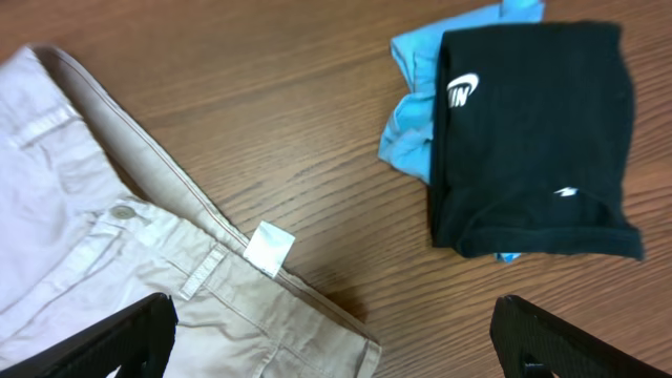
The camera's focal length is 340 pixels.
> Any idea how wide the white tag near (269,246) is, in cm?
3.6 cm.
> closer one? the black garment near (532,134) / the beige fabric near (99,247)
The black garment.
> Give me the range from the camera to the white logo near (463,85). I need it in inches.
10.5 in.
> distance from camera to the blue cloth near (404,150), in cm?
31.3 cm.
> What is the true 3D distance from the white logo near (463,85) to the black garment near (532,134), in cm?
6.8 cm.
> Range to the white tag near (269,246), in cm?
32.1 cm.
